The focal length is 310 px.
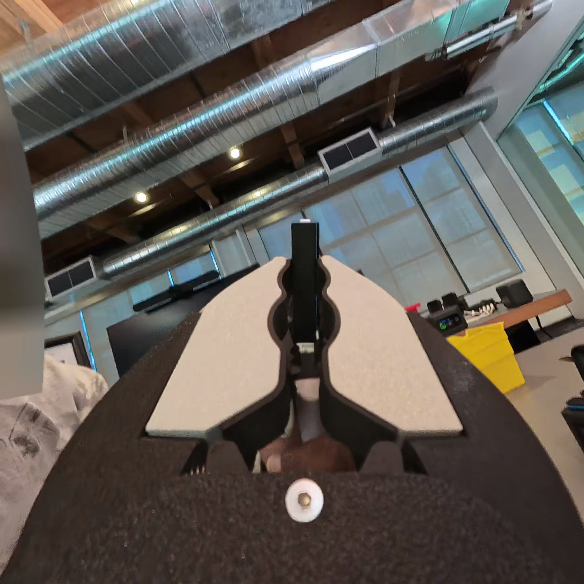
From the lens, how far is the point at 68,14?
2.037m

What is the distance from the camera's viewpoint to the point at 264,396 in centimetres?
7.1

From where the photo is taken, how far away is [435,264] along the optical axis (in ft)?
13.424

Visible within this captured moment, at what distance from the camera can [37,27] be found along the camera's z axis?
5.962 ft

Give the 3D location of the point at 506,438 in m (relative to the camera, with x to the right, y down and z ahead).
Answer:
(0.043, 0.029, 0.061)

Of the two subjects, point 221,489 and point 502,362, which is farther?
point 502,362

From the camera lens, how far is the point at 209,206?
4.283 m

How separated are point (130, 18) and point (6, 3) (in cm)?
64.3

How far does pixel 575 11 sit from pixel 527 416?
365.8 cm

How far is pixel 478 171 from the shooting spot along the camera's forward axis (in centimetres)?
407.3

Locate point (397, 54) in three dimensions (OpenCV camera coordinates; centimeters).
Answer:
(84.6, -189.8, 239.7)

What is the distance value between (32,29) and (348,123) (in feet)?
10.214

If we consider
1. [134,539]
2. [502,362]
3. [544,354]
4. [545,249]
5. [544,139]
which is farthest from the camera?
[544,139]

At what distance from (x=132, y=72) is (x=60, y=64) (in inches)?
14.03

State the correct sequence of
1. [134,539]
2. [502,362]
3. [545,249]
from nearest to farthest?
1. [134,539]
2. [502,362]
3. [545,249]

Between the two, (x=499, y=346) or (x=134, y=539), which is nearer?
(x=134, y=539)

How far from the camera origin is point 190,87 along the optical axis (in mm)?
2788

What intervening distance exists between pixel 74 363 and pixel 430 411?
3.211 feet

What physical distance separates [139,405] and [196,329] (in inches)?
0.99

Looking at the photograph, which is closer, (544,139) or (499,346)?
(499,346)

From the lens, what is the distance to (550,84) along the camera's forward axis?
3472 millimetres

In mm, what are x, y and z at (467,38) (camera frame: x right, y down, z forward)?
(1491, -2151, 2515)

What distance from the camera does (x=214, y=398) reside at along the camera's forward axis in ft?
0.234
